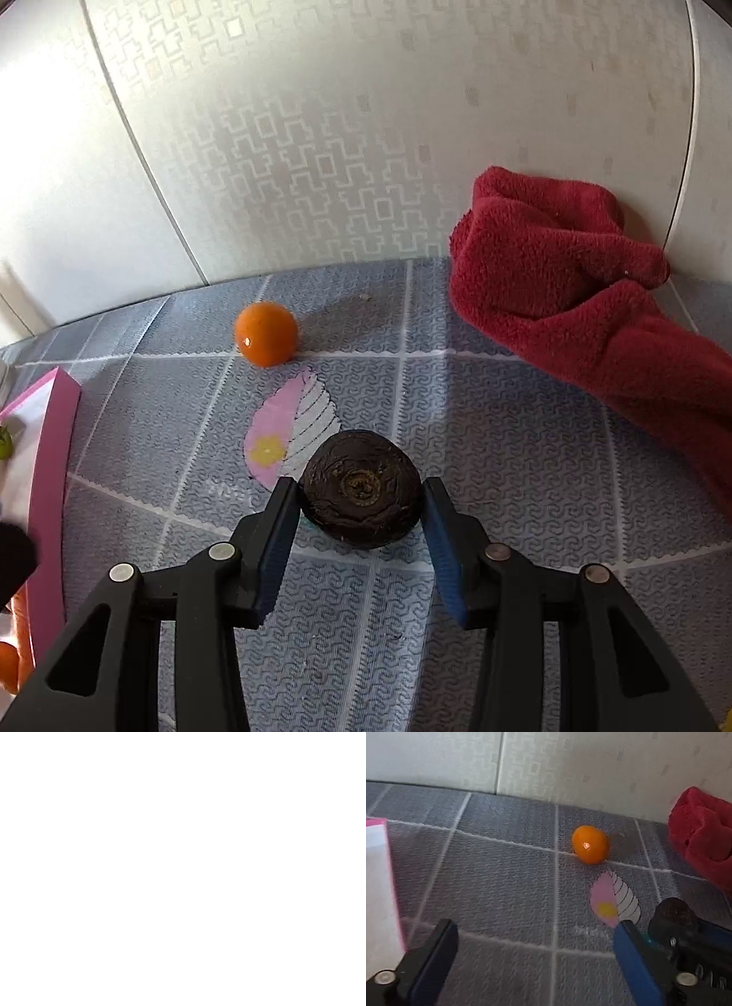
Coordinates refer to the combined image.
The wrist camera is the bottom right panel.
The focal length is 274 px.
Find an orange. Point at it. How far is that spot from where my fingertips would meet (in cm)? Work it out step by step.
Where the fingertips would meet: pixel (534, 921), depth ≈ 13.1 cm
Orange: pixel (589, 843), depth ≈ 24.6 cm
Ahead = object depth − fingertip depth = 24.6 − 13.1 = 11.5 cm
Right of the fingertips ≈ 5.0 cm
Down from the fingertips ≈ -4.0 cm
Straight-line distance = √(ahead² + right² + down²) = √(11.5² + 5.0² + (-4.0)²) = 13.2 cm
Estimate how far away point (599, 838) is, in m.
0.246
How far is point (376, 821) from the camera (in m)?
0.205
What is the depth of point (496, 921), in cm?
19.9
